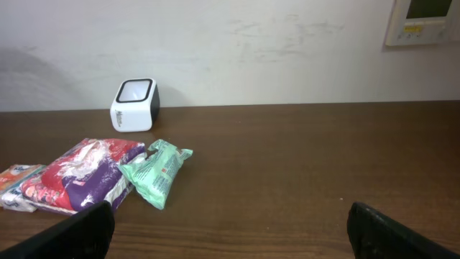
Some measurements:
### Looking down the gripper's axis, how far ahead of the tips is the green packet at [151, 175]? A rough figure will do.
Approximately 20 centimetres.

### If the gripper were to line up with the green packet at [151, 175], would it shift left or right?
That's left.

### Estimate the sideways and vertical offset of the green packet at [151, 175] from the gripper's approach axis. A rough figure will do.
Move 11 centimetres to the left and 13 centimetres down.

